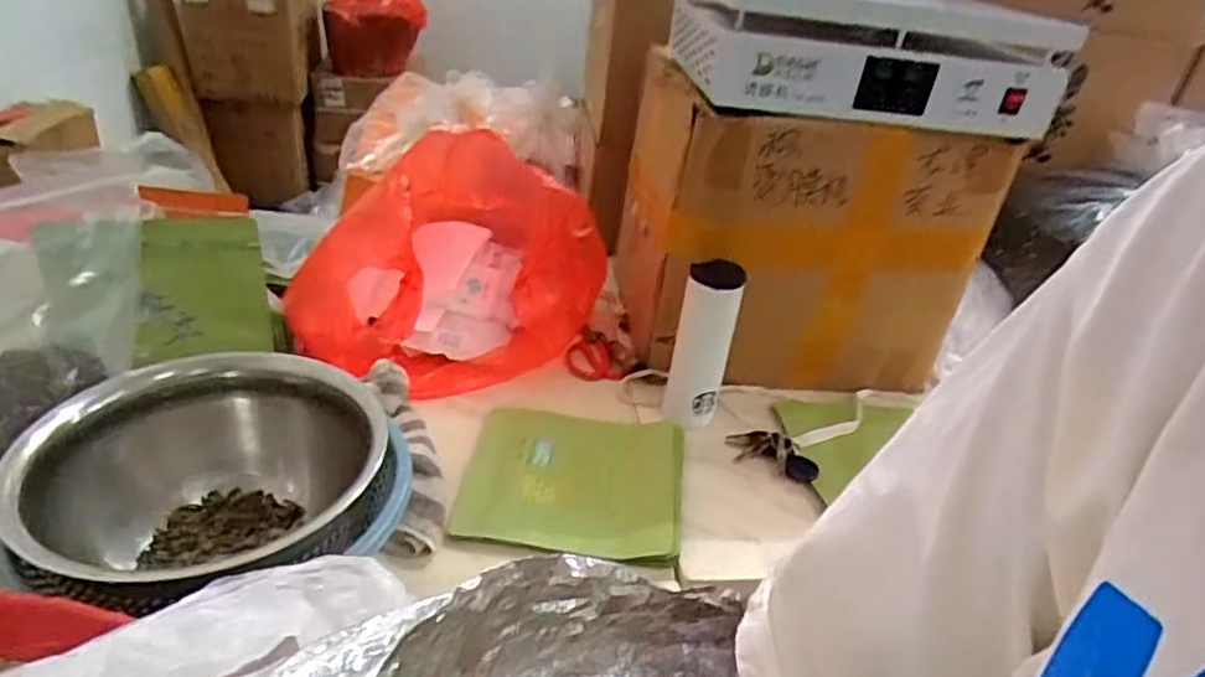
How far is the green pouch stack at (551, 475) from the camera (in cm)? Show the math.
Opposite edges: (462, 474), (680, 494)
Physical size ≈ 25.3 cm
Apparent size = √((680 - 462)² + (494 - 474)²) = 219 px
Focal length ≈ 720 px
Distance from the camera = focal length × physical size / apparent size = 720 × 25.3 / 219 = 83.2 cm
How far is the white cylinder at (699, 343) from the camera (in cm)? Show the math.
Opposite edges: (722, 258), (683, 427)
Physical size ≈ 21.9 cm
Apparent size = √((722 - 683)² + (427 - 258)²) = 173 px
Distance from the camera = focal length × physical size / apparent size = 720 × 21.9 / 173 = 91.1 cm
